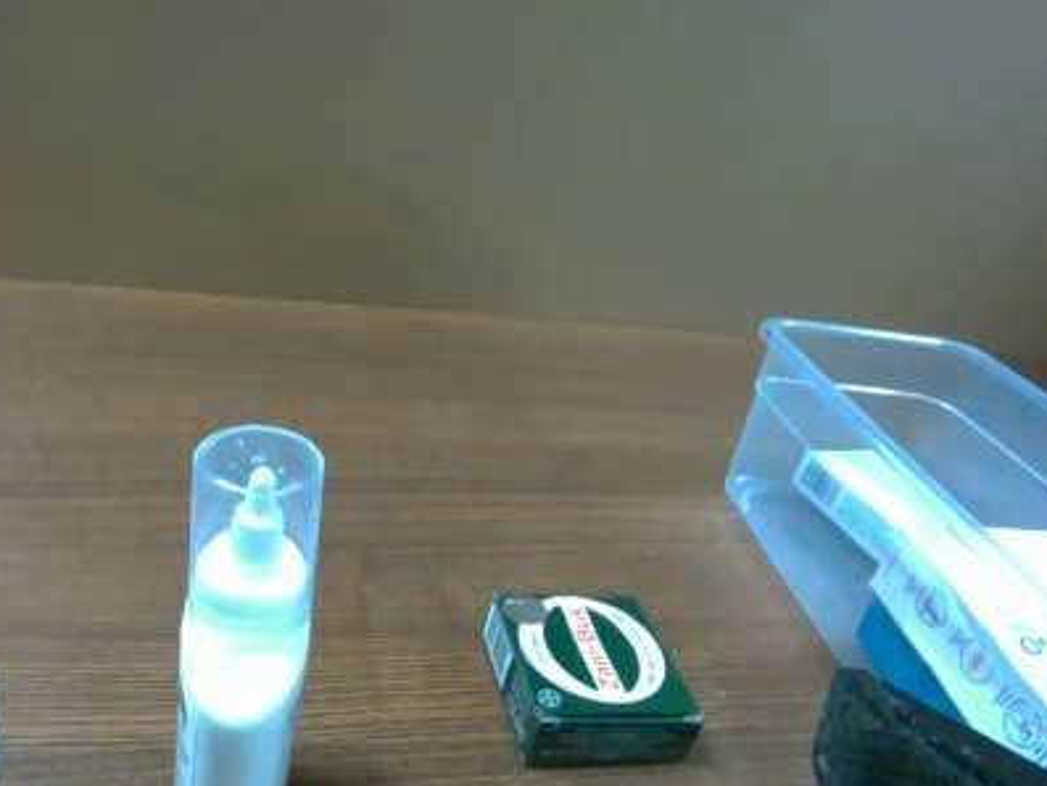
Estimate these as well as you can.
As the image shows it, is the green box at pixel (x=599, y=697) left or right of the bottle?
right
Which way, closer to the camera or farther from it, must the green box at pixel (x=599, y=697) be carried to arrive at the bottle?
closer
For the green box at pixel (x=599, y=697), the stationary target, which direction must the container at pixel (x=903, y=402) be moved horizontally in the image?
left
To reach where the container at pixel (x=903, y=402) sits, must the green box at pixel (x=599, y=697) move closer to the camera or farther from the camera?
farther
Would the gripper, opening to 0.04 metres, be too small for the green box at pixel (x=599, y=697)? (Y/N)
Y
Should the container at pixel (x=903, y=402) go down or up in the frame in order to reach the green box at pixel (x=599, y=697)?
down
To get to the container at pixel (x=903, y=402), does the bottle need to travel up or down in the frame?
up
